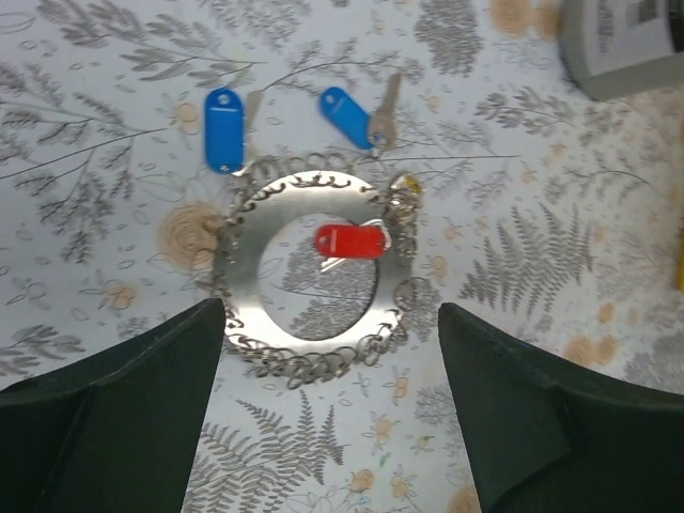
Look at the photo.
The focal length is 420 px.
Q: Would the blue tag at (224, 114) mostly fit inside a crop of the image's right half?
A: No.
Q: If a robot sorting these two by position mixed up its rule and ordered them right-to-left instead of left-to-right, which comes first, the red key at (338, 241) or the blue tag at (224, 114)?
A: The red key.
